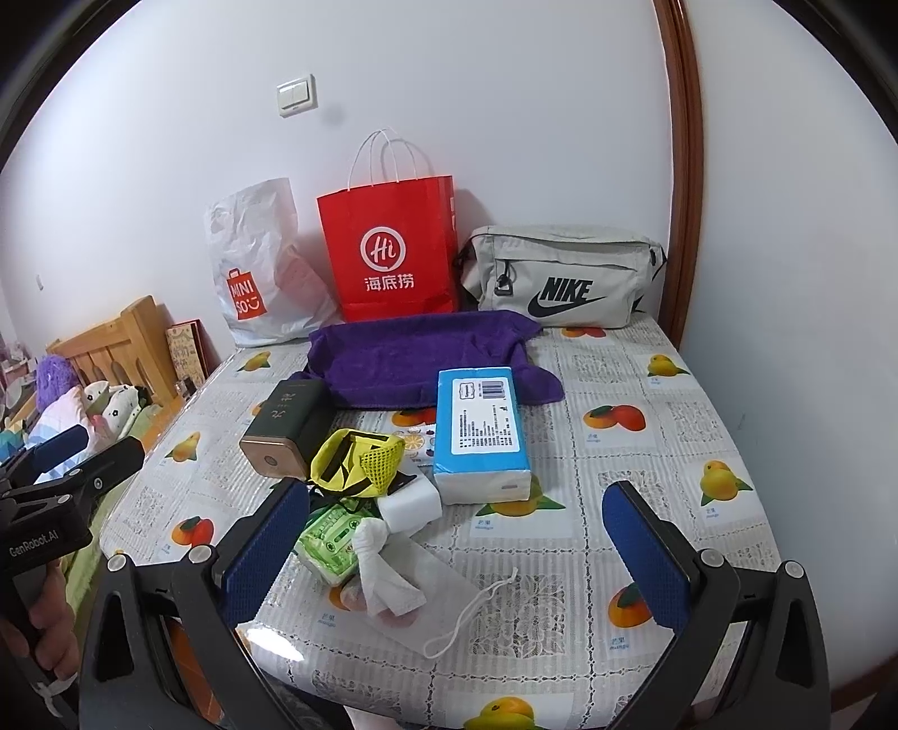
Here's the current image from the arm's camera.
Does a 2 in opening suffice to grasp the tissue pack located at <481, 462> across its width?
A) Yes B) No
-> B
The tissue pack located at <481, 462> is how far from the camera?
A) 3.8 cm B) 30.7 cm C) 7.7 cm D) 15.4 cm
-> B
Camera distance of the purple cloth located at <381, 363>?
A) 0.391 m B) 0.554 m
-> B
